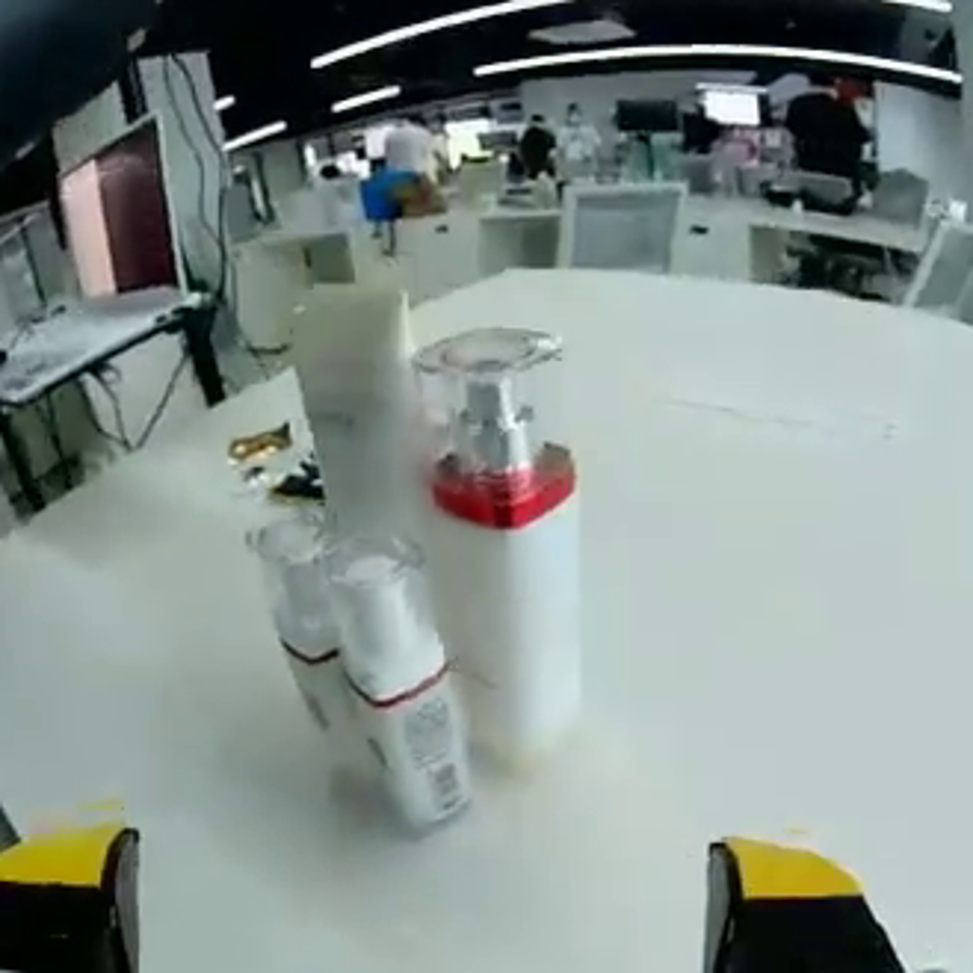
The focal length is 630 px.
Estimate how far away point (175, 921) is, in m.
0.209
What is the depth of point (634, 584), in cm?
33.0
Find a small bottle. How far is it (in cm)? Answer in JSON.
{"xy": [397, 666], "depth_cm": 18.0}
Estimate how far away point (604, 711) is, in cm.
26.4
